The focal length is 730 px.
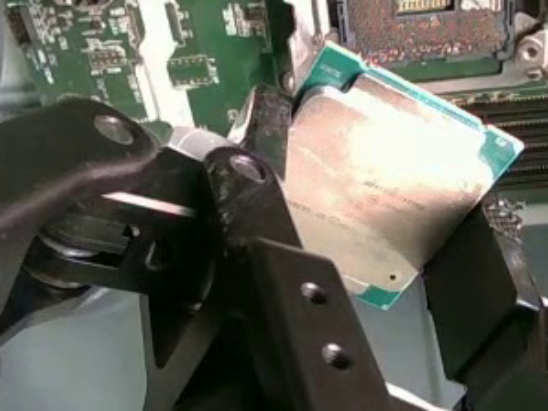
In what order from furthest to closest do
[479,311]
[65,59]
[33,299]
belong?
[65,59] > [479,311] > [33,299]

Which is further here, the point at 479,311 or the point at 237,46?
the point at 237,46

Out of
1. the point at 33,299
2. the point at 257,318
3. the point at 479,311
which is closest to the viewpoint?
the point at 257,318

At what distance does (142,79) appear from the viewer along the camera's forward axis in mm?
269

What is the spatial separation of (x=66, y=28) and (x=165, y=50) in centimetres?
3.5

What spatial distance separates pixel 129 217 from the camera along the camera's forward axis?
11.0 cm

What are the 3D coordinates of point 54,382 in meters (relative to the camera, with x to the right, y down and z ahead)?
(-0.074, 0.060, 0.250)

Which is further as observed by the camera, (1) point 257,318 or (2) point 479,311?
(2) point 479,311

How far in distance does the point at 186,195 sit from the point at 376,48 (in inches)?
6.09

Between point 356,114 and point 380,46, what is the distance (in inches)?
4.80

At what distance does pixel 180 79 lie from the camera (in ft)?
0.877

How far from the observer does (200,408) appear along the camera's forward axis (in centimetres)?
7.7

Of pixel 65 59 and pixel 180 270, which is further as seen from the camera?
pixel 65 59

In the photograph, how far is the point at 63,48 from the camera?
26.4 centimetres

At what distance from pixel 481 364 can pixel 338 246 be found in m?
0.041

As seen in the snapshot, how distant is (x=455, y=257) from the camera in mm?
145

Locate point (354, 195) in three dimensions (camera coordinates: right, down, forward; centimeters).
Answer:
(1.6, -0.2, 14.6)

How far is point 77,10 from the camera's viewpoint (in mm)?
256

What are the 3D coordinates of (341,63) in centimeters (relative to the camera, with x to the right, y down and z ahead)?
(1.3, -2.6, 13.5)

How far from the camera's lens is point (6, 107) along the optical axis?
0.299 metres

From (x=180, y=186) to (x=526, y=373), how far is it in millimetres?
61

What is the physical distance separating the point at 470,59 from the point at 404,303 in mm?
89

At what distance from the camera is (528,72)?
0.250 m
